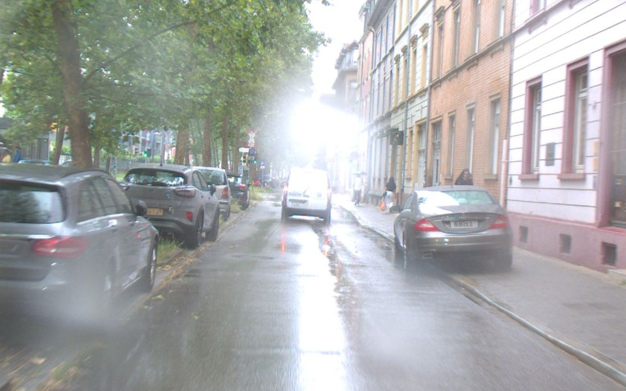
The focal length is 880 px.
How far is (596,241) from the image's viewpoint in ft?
47.2

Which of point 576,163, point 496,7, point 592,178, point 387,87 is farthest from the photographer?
point 387,87

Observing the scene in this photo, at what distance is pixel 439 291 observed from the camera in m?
12.2

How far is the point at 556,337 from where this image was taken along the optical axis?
28.7ft

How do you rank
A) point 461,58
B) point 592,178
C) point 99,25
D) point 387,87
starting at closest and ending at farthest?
1. point 99,25
2. point 592,178
3. point 461,58
4. point 387,87

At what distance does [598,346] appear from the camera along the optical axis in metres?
8.10

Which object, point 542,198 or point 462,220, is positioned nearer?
point 462,220

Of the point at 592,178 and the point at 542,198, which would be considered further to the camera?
the point at 542,198

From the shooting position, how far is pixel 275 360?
24.0ft

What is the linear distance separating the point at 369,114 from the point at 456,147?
2928cm

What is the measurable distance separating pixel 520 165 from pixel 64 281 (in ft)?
45.8

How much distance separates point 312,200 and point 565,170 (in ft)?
47.6

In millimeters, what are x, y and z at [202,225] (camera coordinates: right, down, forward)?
(-2110, 542, 16738)

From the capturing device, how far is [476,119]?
24424 mm

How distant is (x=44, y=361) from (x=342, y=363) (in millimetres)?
2357

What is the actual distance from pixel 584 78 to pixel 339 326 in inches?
360

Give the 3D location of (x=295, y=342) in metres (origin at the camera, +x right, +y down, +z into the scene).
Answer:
(-0.16, 1.30, 8.11)

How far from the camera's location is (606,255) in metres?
13.9

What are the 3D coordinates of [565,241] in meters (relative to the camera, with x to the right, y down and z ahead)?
(4.64, 0.81, 16.10)

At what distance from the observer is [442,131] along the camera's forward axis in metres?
29.7

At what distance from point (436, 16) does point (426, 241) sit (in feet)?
61.8

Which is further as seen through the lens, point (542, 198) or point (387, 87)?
point (387, 87)

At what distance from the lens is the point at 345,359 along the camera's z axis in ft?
24.4
